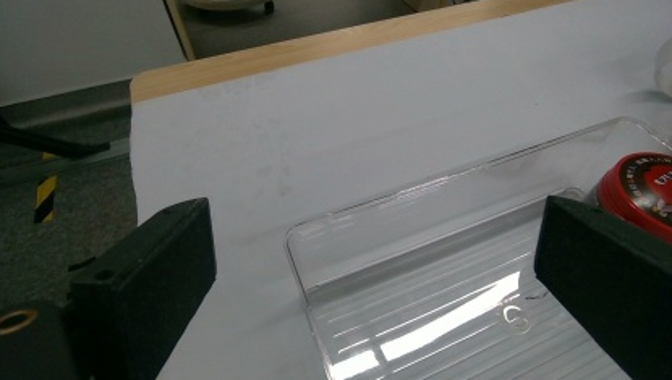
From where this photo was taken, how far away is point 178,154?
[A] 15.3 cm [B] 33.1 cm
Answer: B
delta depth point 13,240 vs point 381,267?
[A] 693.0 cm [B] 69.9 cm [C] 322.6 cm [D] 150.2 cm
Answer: B
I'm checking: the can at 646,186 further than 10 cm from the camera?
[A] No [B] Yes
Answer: B
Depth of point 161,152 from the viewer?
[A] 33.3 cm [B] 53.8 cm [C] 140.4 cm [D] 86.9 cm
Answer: A
